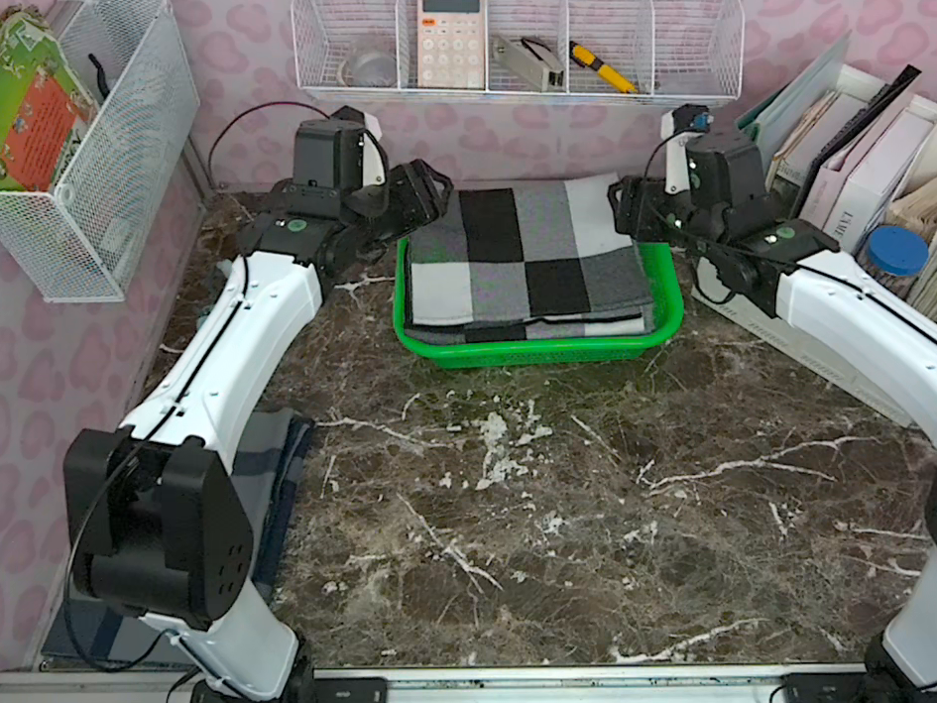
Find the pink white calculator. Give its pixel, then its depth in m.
(442, 60), 0.970 m
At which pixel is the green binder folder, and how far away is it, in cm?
(768, 122), 86.0 cm
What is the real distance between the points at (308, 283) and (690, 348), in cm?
61.5
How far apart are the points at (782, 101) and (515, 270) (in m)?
0.40
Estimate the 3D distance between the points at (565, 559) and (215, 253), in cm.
69.8
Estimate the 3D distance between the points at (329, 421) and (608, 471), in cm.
36.5
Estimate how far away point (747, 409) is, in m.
0.97
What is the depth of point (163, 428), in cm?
46.4
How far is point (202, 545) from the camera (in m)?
0.45
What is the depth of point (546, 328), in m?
0.94
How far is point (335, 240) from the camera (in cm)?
62.1
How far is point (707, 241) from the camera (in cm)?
71.0
